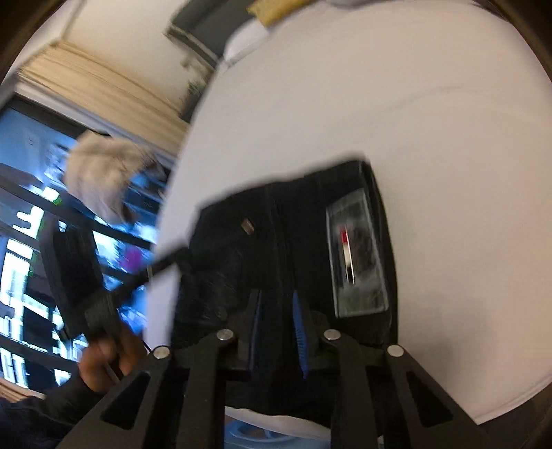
Q: Distance of pixel (x=126, y=99) from the lens? Give it in millimetres. Digits only.
A: 1167
Q: Distance of pixel (x=362, y=89) from the lens? Give it in millimetres. Digits only.
A: 226
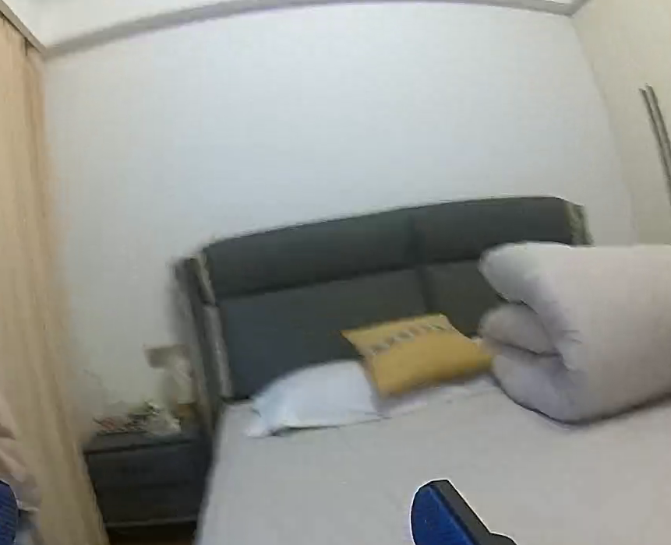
Q: Distance of pixel (x=333, y=110) from the lens? Give it in millimetres. Digits only.
A: 2324
Q: Distance of pixel (x=542, y=181) from the lens? Give it in millimetres. Digits only.
A: 2393
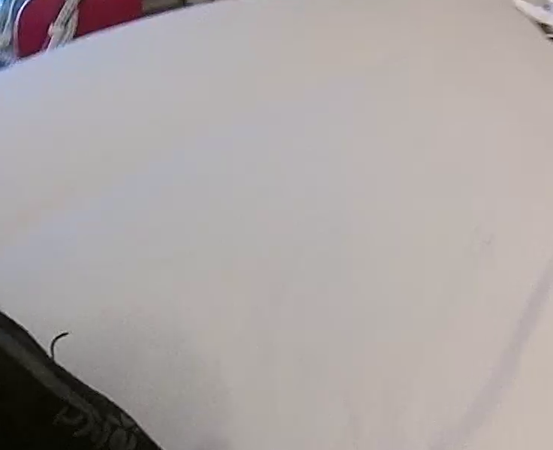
Q: Distance of pixel (x=91, y=7) from the lens? Give it in millimetres. Digits only.
A: 769
Q: Distance of pixel (x=165, y=218) from the lens? Give it in millimetres. Digits only.
A: 209
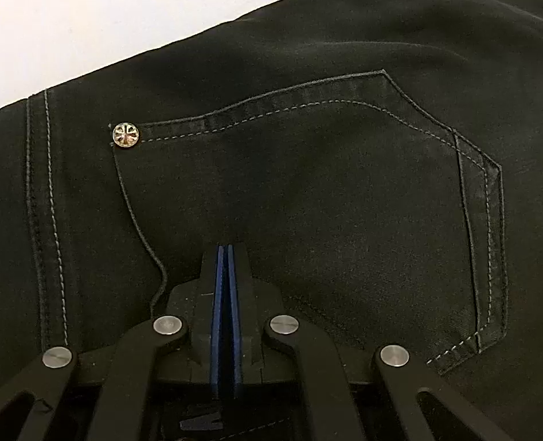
Q: Distance of pixel (x=211, y=268) from the lens? Give it in millimetres. Digits only.
A: 107
Q: Distance of pixel (x=361, y=174) from the lens? Give it in millimetres. Digits only.
A: 141
